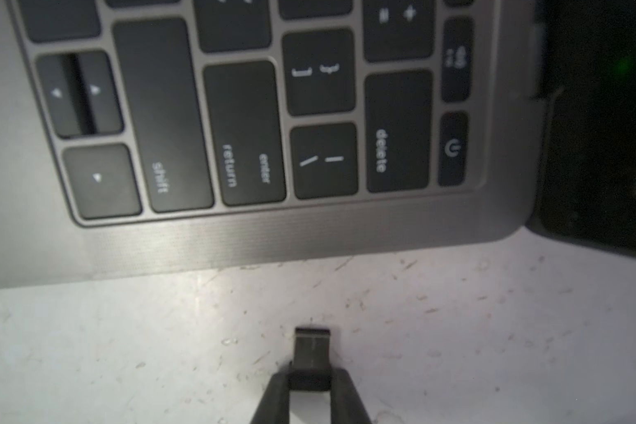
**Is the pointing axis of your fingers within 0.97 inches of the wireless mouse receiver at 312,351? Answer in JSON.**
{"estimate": true}

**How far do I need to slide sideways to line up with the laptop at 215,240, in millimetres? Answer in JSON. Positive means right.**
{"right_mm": -25}

